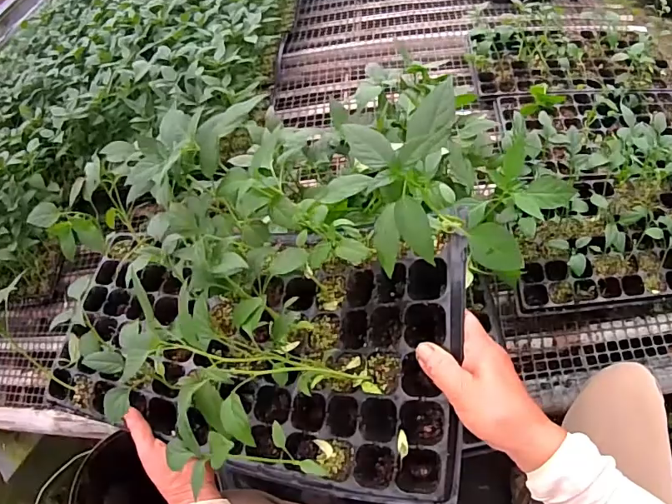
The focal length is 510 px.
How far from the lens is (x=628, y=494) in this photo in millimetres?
321

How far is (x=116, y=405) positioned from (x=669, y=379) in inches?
30.24

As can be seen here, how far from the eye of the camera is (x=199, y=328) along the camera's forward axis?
1.442 feet

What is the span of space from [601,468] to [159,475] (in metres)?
0.445

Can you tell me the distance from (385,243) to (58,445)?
1.106 meters

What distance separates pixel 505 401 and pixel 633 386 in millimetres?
258

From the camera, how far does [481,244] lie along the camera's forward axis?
36.6 centimetres

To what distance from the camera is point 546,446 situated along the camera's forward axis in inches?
13.70

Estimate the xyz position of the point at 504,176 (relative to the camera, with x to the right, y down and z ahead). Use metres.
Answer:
(0.210, -0.095, 0.612)

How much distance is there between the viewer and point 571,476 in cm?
33.0

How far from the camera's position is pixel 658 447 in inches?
18.28

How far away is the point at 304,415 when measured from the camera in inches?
20.14

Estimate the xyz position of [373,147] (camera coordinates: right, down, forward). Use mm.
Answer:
(25, -72, 348)

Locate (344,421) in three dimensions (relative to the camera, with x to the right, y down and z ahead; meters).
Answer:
(0.006, 0.165, 0.483)

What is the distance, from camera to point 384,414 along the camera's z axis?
44.4cm

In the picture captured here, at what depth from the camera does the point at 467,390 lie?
381mm
